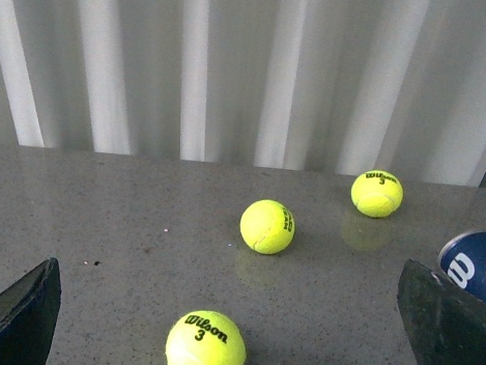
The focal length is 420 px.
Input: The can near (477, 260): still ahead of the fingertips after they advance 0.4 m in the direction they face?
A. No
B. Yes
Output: A
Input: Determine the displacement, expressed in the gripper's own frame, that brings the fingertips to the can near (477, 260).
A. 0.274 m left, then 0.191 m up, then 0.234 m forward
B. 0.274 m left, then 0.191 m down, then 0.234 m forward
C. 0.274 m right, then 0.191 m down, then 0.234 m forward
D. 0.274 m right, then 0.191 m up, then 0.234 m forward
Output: C
